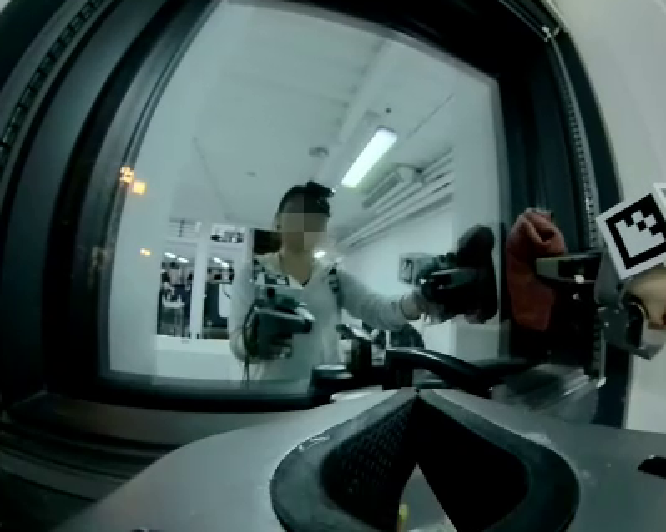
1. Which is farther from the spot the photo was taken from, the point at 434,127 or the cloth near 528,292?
The point at 434,127
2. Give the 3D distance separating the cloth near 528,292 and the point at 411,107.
About 223.8 cm
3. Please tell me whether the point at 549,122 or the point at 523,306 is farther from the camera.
The point at 549,122
